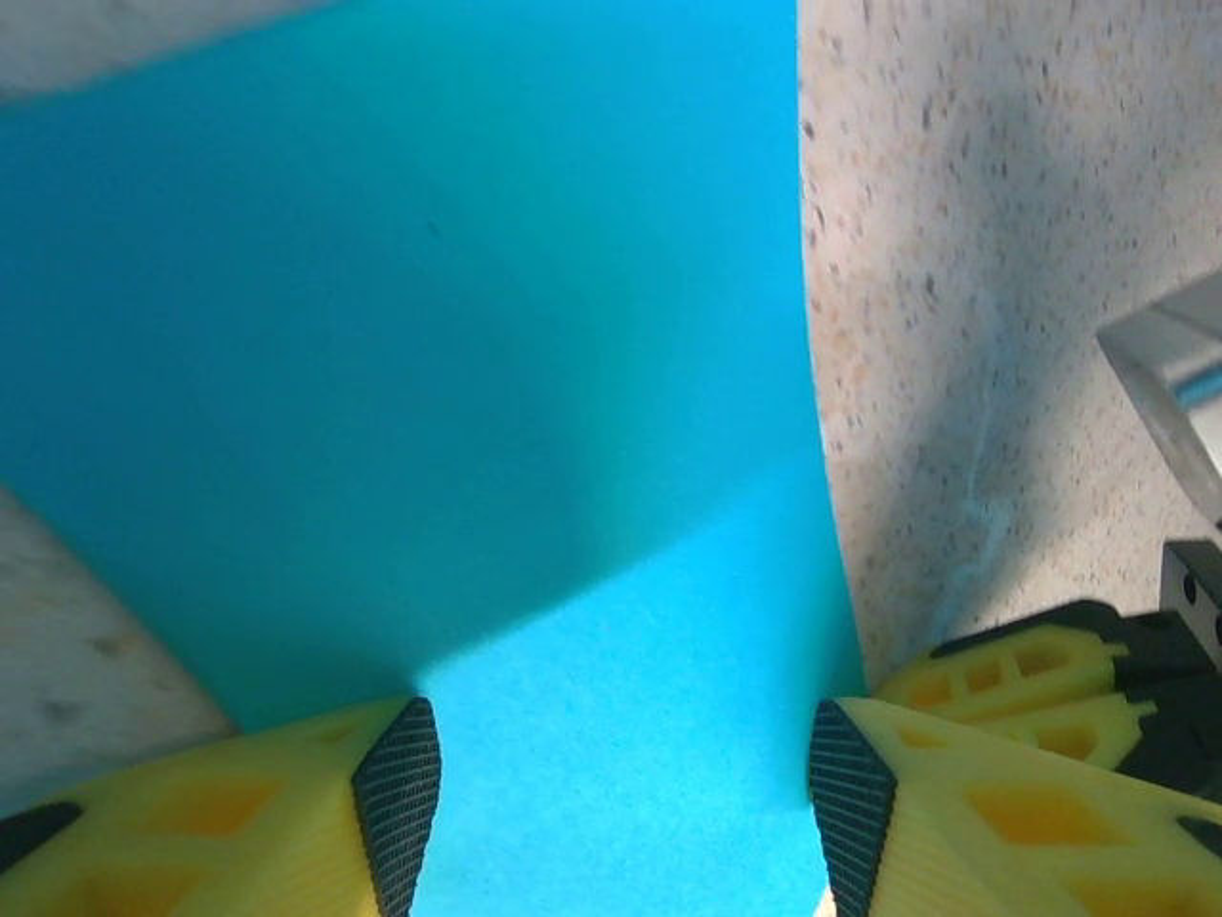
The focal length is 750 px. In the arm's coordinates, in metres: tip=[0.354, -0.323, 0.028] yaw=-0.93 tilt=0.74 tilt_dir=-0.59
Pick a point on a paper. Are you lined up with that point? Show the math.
Paper: at (478, 344)
Going straight down, the gripper lands at: (545, 677)
Offset right in the picture ≈ -0.008 m
Offset up in the picture ≈ 0.047 m
Picture right, in the arm's axes = (cos(yaw), sin(yaw)) = (cos(-0.93), sin(-0.93)) = (0.598, -0.802)
Picture up, in the arm's axes = (-sin(yaw), cos(yaw)) = (0.802, 0.598)
Move = offset right × picture right + offset up × picture up = -0.008 × (0.598, -0.802) + 0.047 × (0.802, 0.598) = (0.033, 0.035) m
New position = tip + move = (0.354, -0.323) + (0.033, 0.035) = (0.387, -0.288) m
Distance to move = √(0.033² + 0.035²) = 0.048 m
Lined up (within 0.02 m)? 0.048 ≥ 0.02, so no
